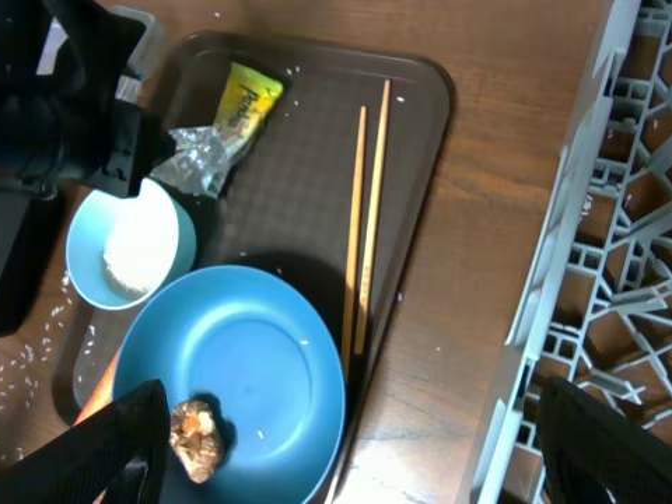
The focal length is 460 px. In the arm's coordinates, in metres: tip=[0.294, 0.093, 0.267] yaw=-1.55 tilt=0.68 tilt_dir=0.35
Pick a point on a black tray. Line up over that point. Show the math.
Black tray: at (275, 226)
Spot straight below the gripper: (448, 364)
Offset right in the picture ~ -0.149 m
Offset up in the picture ~ 0.120 m
Picture right, in the arm's axes = (cos(yaw), sin(yaw)) = (cos(-1.55), sin(-1.55)) = (0.021, -1.000)
Picture up, in the arm's axes = (-sin(yaw), cos(yaw)) = (1.000, 0.021)
Move = offset right * picture right + offset up * picture up = -0.149 * (0.021, -1.000) + 0.120 * (1.000, 0.021) = (0.117, 0.152) m
Target = tip + move = (0.294, 0.093) + (0.117, 0.152) = (0.411, 0.245) m
Distance to move = sqrt(0.117**2 + 0.152**2) = 0.192 m
Lined up before moving (within 0.02 m)? 0.192 >= 0.02, so no
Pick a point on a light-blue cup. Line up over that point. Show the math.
Light-blue cup: at (101, 209)
Spot straight below the gripper: (448, 364)
Offset right in the picture ~ -0.312 m
Offset up in the picture ~ 0.139 m
Picture right, in the arm's axes = (cos(yaw), sin(yaw)) = (cos(-1.55), sin(-1.55)) = (0.021, -1.000)
Picture up, in the arm's axes = (-sin(yaw), cos(yaw)) = (1.000, 0.021)
Move = offset right * picture right + offset up * picture up = -0.312 * (0.021, -1.000) + 0.139 * (1.000, 0.021) = (0.132, 0.315) m
Target = tip + move = (0.294, 0.093) + (0.132, 0.315) = (0.426, 0.408) m
Distance to move = sqrt(0.132**2 + 0.315**2) = 0.342 m
Lined up before moving (within 0.02 m)? 0.342 >= 0.02, so no
